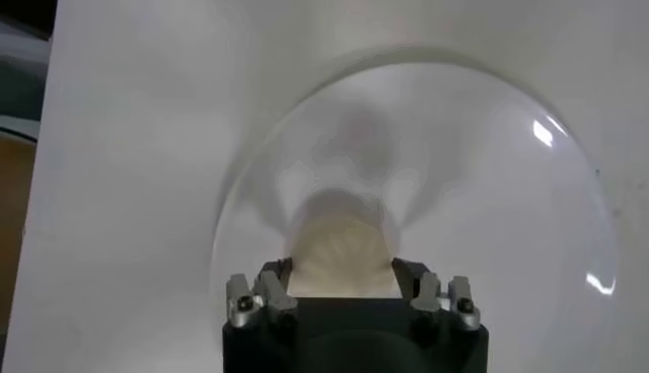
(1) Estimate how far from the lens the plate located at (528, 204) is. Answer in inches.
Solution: 11.0 in
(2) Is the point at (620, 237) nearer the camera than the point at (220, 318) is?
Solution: no
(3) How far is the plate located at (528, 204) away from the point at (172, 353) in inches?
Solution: 12.2 in
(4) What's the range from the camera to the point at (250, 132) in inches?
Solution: 9.9 in
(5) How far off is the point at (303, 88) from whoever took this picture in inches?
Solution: 10.1 in
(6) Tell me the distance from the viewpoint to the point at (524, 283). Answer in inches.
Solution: 11.1 in
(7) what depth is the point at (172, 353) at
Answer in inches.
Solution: 9.8 in
